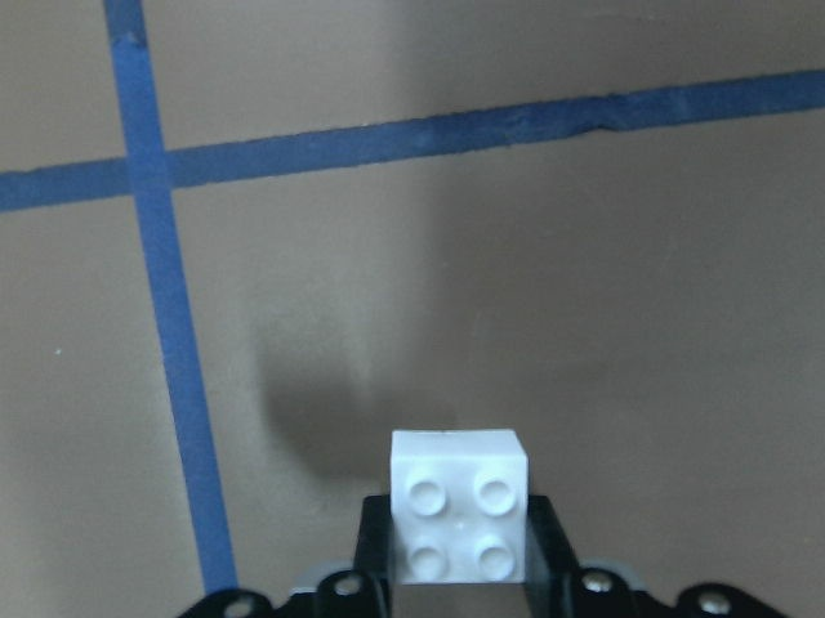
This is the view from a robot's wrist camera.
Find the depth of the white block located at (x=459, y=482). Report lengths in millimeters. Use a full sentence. The camera sees the white block located at (x=459, y=482) at a depth of 143 mm.
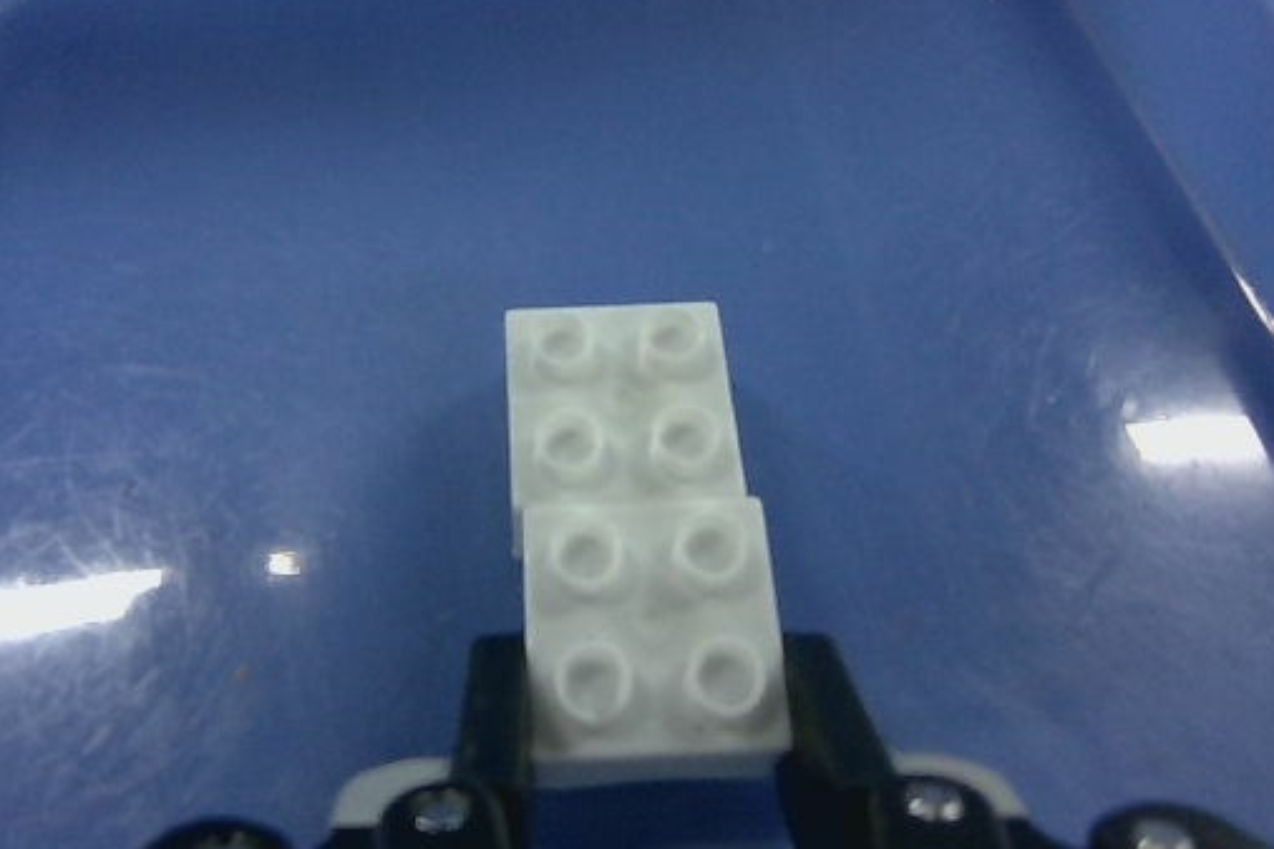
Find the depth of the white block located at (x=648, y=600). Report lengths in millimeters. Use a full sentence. The camera sees the white block located at (x=648, y=600) at a depth of 144 mm.
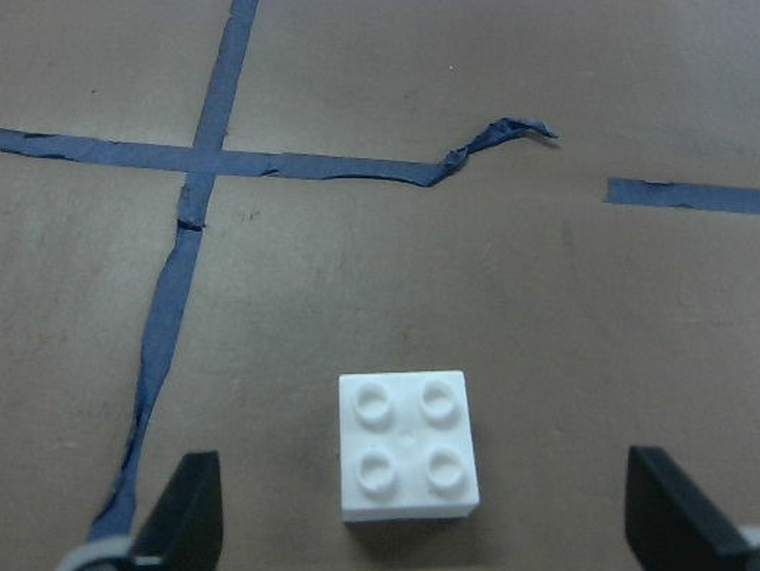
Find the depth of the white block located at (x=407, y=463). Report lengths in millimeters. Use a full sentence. The camera sees the white block located at (x=407, y=463) at a depth of 154 mm.
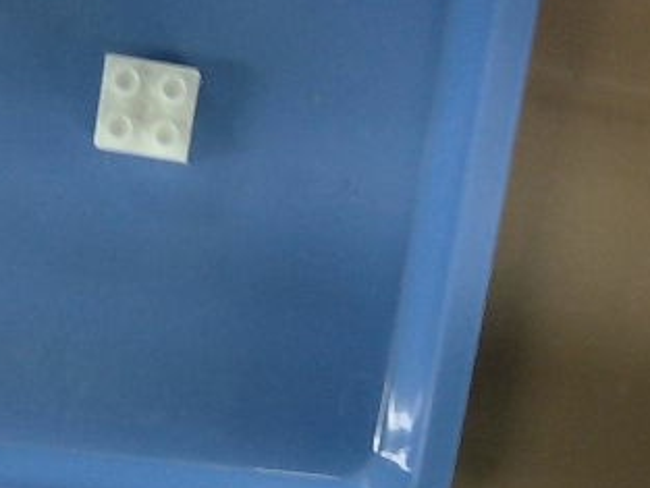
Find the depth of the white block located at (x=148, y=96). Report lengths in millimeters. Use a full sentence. The camera sees the white block located at (x=148, y=96) at a depth of 353 mm.
